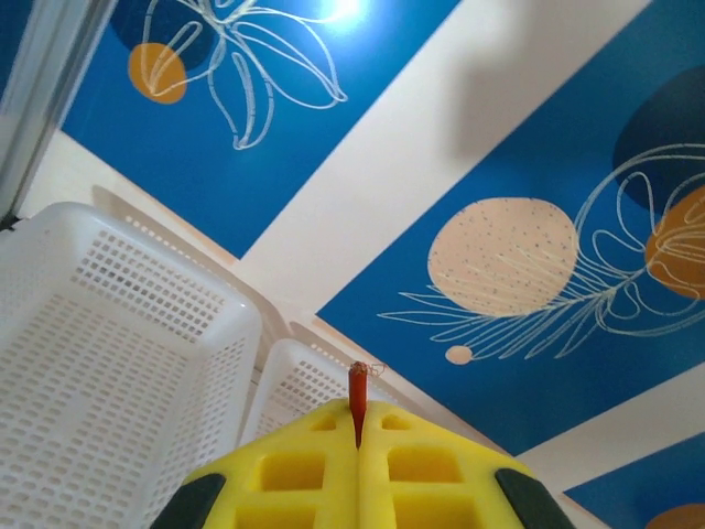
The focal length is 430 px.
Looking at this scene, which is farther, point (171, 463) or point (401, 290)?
point (401, 290)

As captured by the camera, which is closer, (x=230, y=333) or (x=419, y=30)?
(x=419, y=30)

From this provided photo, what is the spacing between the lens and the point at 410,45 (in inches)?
16.07

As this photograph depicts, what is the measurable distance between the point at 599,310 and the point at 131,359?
0.57 m

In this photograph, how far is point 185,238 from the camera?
1.799ft

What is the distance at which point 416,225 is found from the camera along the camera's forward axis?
0.51 m

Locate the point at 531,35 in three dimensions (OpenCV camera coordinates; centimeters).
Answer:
(16.4, -20.9, 39.4)

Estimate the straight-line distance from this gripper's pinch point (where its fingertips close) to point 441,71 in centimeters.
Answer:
40.1

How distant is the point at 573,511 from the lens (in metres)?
0.74

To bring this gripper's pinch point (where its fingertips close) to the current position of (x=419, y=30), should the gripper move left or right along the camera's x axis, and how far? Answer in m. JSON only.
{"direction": "right", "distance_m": 0.060}

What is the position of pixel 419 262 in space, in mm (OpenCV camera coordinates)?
(81, -1, 532)

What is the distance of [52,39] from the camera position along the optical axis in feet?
1.33

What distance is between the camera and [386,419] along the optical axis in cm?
8.3

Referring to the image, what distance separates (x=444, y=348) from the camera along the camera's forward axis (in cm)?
59.8

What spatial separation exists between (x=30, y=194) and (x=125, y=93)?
0.20 meters

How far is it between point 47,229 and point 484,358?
1.782 feet

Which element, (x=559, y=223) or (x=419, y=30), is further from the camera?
(x=559, y=223)

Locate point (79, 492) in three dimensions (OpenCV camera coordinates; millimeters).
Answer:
(-249, 208, 390)

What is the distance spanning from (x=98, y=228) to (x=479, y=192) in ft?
1.40

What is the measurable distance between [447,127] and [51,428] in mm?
486

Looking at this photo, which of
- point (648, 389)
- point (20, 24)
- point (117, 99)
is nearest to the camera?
point (20, 24)

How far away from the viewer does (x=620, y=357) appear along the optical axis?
0.57m

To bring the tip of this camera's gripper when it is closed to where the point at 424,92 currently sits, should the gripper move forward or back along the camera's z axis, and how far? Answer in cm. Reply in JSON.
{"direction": "forward", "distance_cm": 33.5}

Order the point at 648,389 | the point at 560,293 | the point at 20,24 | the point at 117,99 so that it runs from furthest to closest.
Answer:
the point at 648,389 → the point at 560,293 → the point at 117,99 → the point at 20,24

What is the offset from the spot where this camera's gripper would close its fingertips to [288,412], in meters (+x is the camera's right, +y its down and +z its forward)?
(-0.092, 0.171, 0.505)

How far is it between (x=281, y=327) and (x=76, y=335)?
9.67 inches

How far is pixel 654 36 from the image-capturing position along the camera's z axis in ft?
1.26
